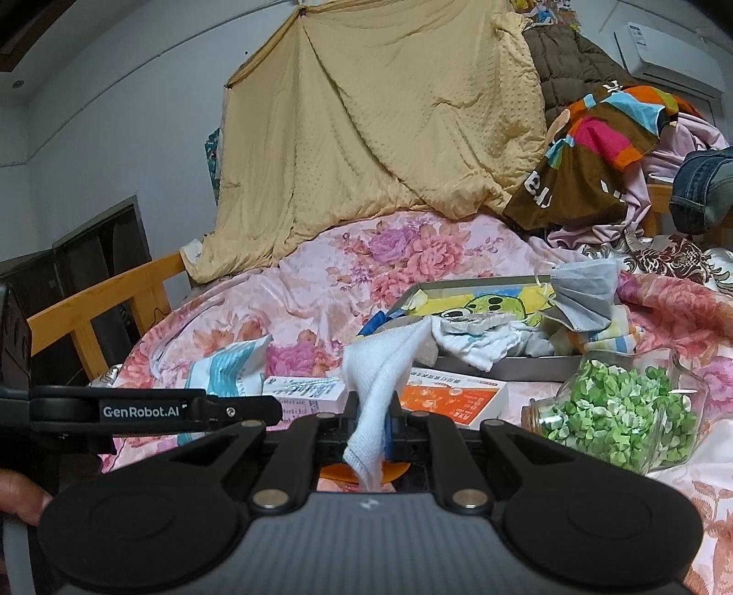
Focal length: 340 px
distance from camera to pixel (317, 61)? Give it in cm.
105.0 cm
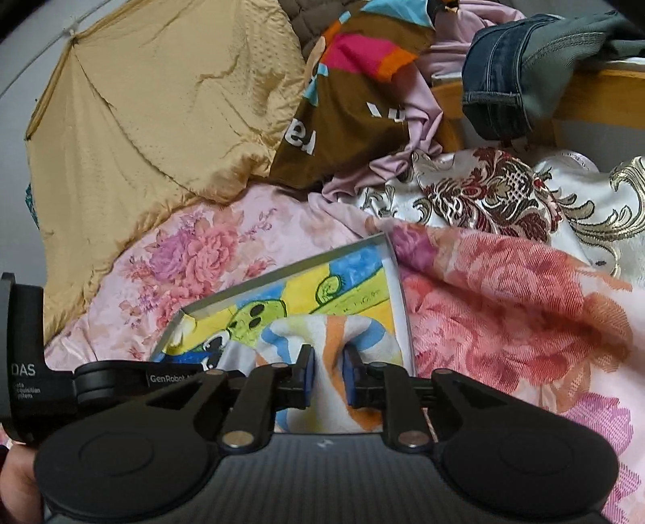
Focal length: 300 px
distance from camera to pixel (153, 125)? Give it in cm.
74.8 cm
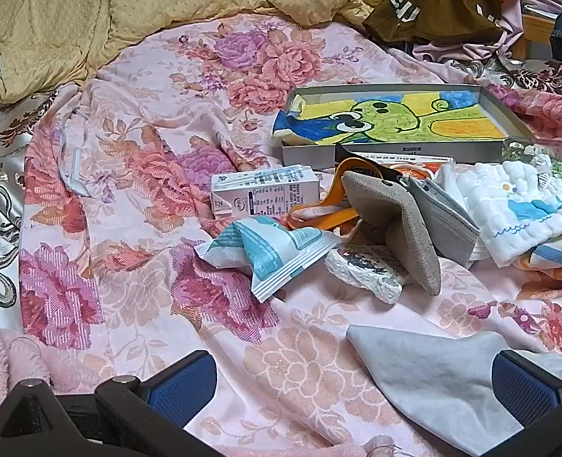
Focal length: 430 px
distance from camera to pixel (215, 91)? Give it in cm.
81.2 cm
